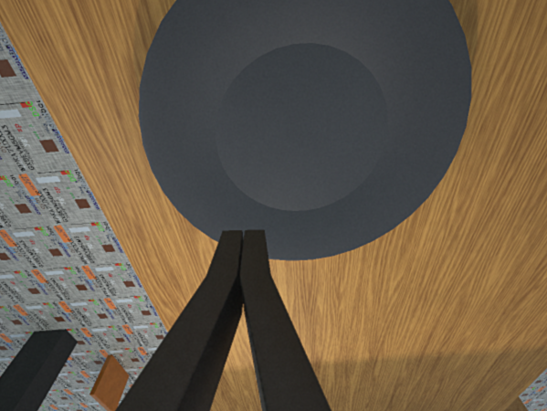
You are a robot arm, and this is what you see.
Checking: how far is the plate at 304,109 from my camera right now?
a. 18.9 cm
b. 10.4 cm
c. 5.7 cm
a
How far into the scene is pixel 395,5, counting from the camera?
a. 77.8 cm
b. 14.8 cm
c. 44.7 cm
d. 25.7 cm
b
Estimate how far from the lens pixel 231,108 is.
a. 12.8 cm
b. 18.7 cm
b
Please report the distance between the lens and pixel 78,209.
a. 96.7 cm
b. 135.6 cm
b
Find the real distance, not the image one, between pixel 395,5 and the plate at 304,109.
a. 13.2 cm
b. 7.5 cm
b
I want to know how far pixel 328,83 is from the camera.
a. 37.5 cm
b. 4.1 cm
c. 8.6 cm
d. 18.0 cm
d
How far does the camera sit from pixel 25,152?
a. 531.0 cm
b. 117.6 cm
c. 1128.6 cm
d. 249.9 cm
b
